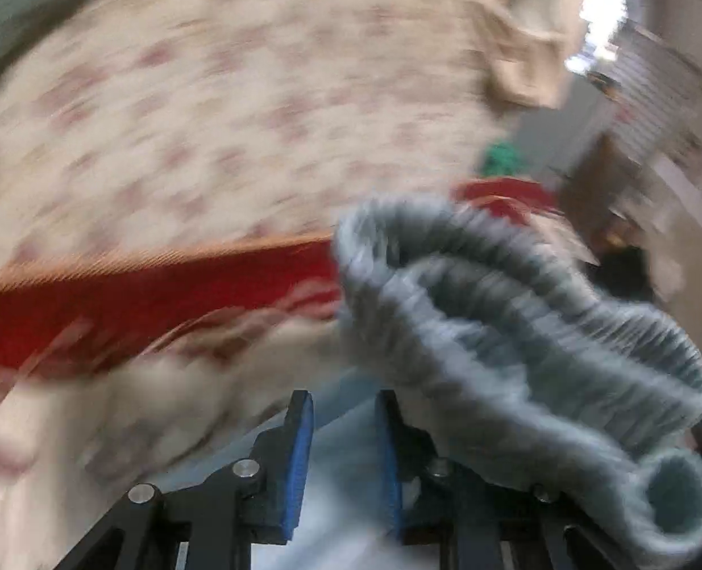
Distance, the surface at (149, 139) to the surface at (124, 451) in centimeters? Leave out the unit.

26.8

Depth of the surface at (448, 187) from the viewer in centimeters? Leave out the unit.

67.0

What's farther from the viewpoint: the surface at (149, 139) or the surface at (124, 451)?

surface at (149, 139)

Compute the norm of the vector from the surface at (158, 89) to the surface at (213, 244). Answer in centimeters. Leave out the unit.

17.8

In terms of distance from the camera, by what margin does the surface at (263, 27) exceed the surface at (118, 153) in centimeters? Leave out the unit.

5.3

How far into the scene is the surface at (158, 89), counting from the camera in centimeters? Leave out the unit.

25.7

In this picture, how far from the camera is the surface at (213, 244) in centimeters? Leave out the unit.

35.5

